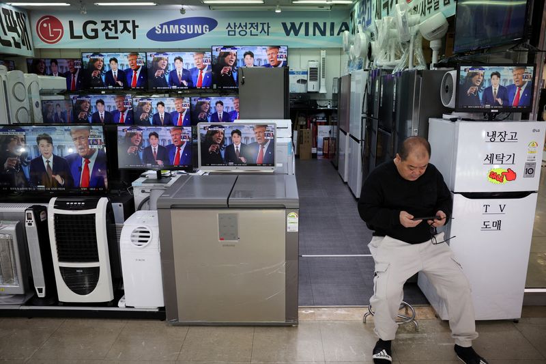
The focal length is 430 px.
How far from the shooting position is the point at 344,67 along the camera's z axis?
366 inches

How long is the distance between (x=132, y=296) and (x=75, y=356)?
20.2 inches

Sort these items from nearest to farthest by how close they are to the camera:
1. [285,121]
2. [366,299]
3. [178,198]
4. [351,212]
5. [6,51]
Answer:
[178,198] < [366,299] < [285,121] < [351,212] < [6,51]

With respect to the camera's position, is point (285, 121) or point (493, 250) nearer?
point (493, 250)

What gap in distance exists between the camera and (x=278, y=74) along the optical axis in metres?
4.81

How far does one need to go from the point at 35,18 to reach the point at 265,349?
29.8ft

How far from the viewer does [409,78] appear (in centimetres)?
382

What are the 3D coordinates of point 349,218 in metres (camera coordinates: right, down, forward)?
(0.96, 0.46, 5.33)

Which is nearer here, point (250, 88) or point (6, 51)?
point (250, 88)

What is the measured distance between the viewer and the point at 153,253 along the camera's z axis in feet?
9.55

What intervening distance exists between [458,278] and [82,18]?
29.7 feet

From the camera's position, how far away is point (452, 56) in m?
4.02

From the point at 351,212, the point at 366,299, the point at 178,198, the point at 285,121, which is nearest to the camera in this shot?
the point at 178,198

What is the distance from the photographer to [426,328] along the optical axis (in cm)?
295

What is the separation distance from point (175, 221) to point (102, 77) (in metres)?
6.84

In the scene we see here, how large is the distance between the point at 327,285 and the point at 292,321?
0.71 metres

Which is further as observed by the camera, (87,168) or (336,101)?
(336,101)

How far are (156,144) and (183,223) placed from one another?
3.31 feet

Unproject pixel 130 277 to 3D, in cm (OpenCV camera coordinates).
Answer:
(-99, 66, 297)

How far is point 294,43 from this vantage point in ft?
30.2

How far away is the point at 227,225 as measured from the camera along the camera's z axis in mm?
2771

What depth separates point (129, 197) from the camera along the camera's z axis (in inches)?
133

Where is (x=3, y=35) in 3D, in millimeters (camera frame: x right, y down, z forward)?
(-5037, -2732, 7996)
